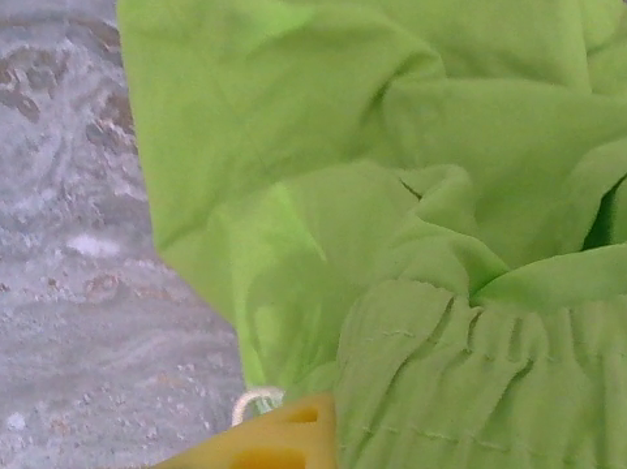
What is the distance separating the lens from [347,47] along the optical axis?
0.292m

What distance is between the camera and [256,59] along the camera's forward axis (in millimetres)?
299

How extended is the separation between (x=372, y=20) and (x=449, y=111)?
0.070 metres

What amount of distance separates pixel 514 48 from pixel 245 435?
0.873ft

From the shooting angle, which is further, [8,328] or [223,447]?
[8,328]

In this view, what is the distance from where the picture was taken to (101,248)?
0.322 metres

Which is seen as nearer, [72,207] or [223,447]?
[223,447]

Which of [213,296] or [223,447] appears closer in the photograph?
[223,447]

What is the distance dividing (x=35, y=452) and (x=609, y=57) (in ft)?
1.324

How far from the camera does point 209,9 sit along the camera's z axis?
296 mm

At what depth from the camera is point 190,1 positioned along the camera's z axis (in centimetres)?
29.9

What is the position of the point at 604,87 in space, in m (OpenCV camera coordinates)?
(0.160, -0.081, 0.271)

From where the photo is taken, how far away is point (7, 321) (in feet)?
1.057

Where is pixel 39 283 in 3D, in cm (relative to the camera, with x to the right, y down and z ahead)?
(-16.8, 3.0, 32.3)

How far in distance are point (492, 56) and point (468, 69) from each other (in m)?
0.014

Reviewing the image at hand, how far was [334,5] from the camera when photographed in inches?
11.47

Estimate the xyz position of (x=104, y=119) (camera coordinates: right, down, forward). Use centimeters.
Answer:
(-13.2, -7.3, 33.0)

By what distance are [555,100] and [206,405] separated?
257mm

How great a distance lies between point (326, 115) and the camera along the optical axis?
301 millimetres

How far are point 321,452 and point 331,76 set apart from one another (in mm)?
259

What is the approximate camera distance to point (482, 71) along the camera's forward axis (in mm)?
282
